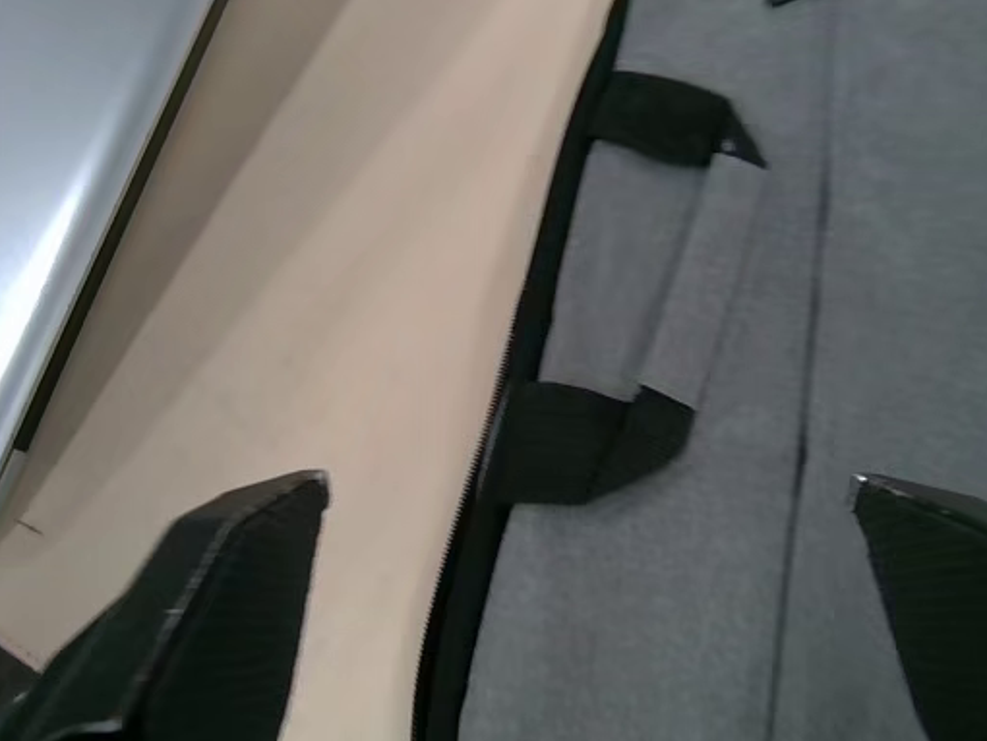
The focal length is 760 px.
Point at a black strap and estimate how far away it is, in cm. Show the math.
Position in the image: (676, 122)
Edge pixels: (602, 98), (758, 150)
Apparent size = sqrt((758 - 602)^2 + (150 - 98)^2) = 164 px
Real size: about 5.3 cm
Distance = focal length * real size / apparent size = 760 * 5.3 / 164 = 24.6 cm
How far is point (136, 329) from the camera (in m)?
0.239
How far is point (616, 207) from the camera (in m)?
0.232
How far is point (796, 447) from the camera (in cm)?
19.9
